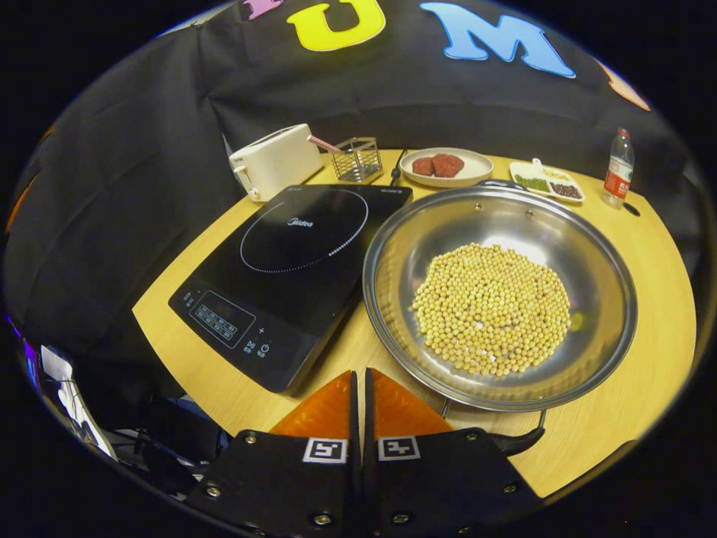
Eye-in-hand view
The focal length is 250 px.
range to the spot at pixel (163, 267): 79.5 centimetres
the induction cooktop at (295, 261) observed depth: 28.7 centimetres
the induction cooktop at (295, 261) ↔ the white toaster at (275, 161) distance: 34.2 centimetres
the white toaster at (275, 161) rearward offset from the spot at pixel (470, 408): 30.3 centimetres
camera proximity the spot at pixel (433, 231) vs the pot at (500, 295): the pot at (500, 295)
